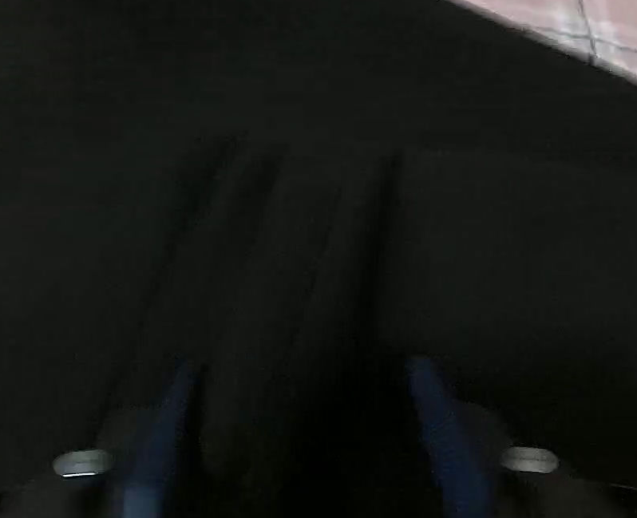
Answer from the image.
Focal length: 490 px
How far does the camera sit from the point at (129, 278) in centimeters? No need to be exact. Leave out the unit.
14
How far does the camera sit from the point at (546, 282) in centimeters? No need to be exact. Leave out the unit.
13
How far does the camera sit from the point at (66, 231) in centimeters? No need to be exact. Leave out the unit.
15
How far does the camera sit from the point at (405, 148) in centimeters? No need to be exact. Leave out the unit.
14
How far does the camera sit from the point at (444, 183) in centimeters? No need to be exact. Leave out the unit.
14
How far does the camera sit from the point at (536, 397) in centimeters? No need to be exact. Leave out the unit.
12
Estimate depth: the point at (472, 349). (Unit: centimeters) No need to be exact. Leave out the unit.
12
